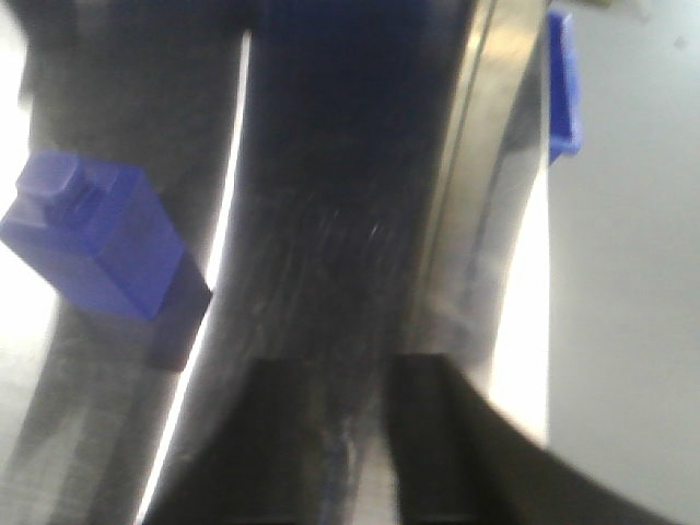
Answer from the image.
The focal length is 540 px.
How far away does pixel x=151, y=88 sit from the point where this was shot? ~0.340 meters.
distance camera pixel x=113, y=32 ~0.365 meters.
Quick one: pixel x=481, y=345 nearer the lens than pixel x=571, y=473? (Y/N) N.
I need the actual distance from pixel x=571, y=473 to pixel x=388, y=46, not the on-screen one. ~0.342 meters.
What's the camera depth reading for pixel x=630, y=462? ~0.994 meters.
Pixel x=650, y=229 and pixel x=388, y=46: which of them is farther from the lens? Pixel x=650, y=229.
